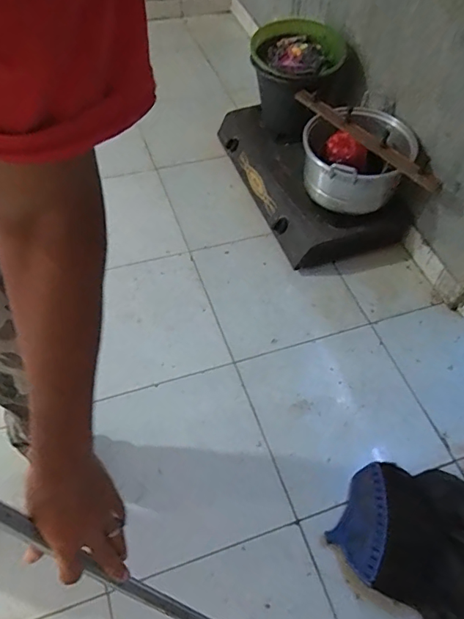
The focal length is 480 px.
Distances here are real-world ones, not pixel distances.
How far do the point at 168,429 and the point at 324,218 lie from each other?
730mm

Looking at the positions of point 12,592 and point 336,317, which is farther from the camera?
point 336,317

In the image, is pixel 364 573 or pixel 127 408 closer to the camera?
pixel 364 573

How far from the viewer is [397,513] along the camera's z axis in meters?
1.017

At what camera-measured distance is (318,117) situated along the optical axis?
1.355m

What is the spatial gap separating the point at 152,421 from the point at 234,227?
671 mm

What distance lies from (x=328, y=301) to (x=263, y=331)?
0.680ft

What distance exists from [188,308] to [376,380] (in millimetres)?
537

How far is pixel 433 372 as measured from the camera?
1237mm

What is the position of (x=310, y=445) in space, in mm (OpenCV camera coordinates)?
(184, 317, 1123)

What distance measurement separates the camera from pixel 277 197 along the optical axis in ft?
4.874

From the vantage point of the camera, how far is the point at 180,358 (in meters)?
1.237

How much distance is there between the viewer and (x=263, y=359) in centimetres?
124.2

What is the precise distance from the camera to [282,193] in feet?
4.848

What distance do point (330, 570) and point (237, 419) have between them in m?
0.373

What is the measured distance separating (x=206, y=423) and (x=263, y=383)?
0.579 ft

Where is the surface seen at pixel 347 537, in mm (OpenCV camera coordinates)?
(239, 470, 991)

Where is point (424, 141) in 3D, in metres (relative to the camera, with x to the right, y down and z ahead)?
(0.532, -0.465, 1.322)

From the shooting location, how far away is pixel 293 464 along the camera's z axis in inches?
43.17

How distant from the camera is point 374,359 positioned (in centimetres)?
126.8

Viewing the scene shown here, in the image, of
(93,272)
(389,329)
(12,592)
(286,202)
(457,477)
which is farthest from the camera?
(286,202)

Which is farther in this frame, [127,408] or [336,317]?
[336,317]

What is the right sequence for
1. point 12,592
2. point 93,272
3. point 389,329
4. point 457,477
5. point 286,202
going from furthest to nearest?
1. point 286,202
2. point 389,329
3. point 457,477
4. point 12,592
5. point 93,272
